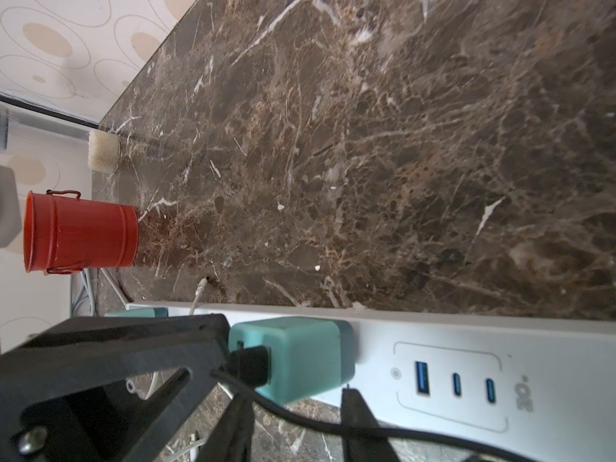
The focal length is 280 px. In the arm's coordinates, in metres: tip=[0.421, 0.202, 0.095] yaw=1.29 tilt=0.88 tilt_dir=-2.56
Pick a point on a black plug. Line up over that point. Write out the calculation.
Black plug: at (250, 365)
Spot straight below the gripper: (369, 367)
Offset right in the image ≈ -0.020 m
Offset up in the image ≈ 0.009 m
Image right, in the arm's axes = (cos(yaw), sin(yaw)) = (cos(1.29), sin(1.29)) = (0.277, 0.961)
Image up, in the arm's axes = (-sin(yaw), cos(yaw)) = (-0.961, 0.277)
Move = offset right × image right + offset up × image up = -0.020 × (0.277, 0.961) + 0.009 × (-0.961, 0.277) = (-0.014, -0.017) m
Target = tip + move = (0.421, 0.202) + (-0.014, -0.017) = (0.407, 0.185) m
Length of the move = √((-0.014)² + (-0.017)²) = 0.022 m
Already lined up (within 0.02 m)? 0.022 ≥ 0.02, so no
